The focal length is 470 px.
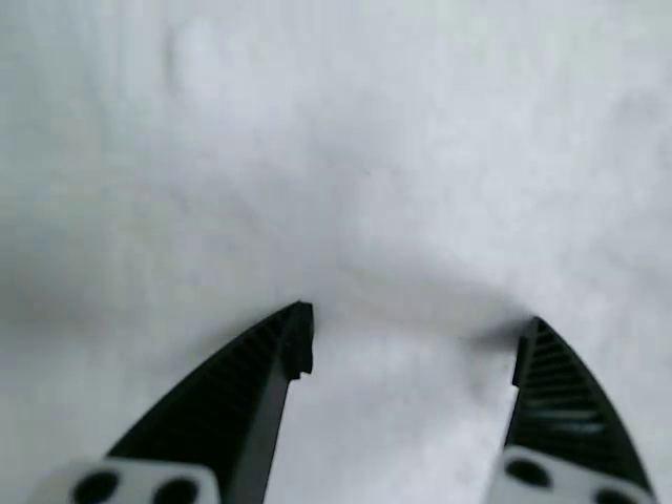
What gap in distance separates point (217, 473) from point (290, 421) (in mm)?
66

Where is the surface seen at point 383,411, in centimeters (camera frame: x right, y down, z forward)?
(1.5, 4.8, 14.4)

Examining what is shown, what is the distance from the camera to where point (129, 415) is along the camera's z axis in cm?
14.5

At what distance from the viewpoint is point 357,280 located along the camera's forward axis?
13.2 centimetres

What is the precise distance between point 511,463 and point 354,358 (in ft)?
0.218

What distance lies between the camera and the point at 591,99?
117 mm

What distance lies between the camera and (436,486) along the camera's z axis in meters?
0.151

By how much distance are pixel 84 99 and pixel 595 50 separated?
0.411 ft

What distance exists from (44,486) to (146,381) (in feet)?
0.233

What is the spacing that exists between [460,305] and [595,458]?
0.057 m

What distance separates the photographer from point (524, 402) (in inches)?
3.70

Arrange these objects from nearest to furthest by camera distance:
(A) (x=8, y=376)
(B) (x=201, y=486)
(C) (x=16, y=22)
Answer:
(B) (x=201, y=486) → (C) (x=16, y=22) → (A) (x=8, y=376)

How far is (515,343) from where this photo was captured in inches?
5.40

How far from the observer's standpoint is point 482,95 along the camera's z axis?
11.8 cm

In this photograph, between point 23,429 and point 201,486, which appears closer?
point 201,486

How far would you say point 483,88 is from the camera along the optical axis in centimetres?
11.7

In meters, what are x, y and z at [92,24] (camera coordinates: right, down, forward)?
(-0.058, -0.054, 0.113)

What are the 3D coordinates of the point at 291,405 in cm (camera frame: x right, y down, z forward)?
(-1.3, 4.7, 14.4)

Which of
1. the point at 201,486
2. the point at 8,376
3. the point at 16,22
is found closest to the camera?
the point at 201,486

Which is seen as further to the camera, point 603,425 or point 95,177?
point 95,177

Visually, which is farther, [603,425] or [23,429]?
[23,429]

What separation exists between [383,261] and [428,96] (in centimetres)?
4.4

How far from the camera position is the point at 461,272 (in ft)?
0.428
